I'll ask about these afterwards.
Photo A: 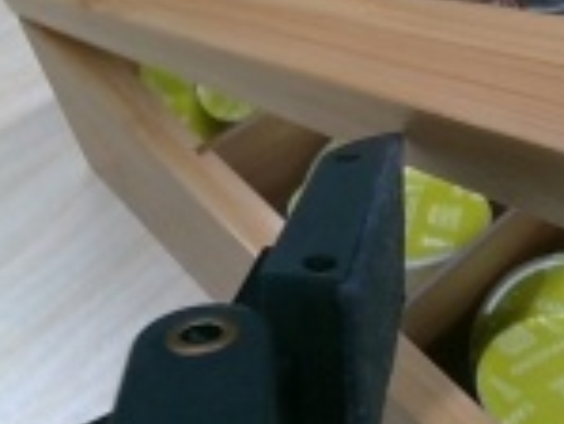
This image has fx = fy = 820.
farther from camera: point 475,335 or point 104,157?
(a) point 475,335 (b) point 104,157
b
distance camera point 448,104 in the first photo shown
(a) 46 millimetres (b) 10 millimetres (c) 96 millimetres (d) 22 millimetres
c
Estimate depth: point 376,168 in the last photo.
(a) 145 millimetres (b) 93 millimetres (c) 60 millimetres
b
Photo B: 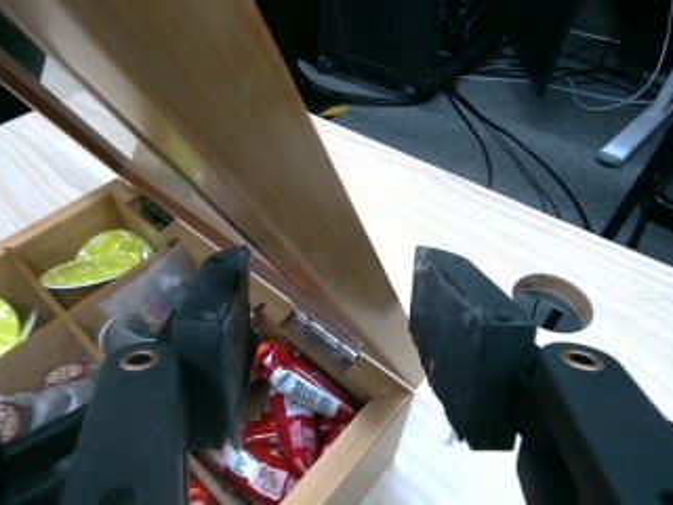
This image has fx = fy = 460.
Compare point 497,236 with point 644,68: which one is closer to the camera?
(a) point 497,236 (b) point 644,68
a
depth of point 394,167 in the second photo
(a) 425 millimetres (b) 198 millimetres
a
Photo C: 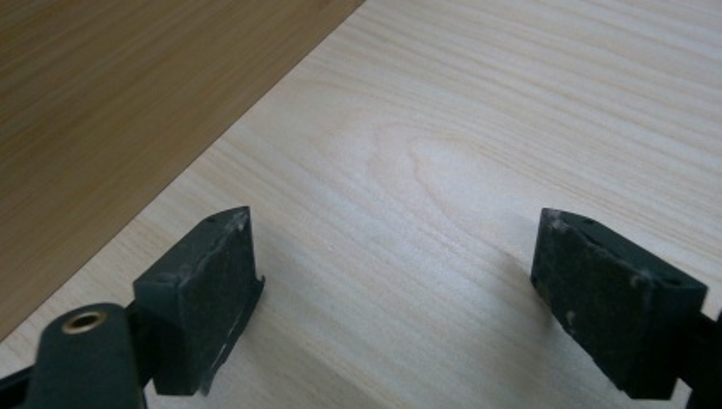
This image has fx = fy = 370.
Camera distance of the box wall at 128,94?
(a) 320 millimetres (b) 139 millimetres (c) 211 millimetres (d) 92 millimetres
d
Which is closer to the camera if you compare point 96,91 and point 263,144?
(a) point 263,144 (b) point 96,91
b
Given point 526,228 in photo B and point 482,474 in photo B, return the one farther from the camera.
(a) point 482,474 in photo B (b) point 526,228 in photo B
b
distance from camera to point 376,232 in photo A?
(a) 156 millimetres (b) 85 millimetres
b
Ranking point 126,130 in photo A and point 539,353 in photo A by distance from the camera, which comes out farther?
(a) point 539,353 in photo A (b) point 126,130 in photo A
b
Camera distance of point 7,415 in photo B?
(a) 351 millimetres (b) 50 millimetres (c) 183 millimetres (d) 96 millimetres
c
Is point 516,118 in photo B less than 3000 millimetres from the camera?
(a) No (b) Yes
b
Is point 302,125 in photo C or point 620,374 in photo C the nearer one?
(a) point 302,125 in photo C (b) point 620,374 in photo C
b
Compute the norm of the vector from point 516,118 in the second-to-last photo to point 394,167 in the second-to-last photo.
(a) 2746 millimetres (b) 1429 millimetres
b
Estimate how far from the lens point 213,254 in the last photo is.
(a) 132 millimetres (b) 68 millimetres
b
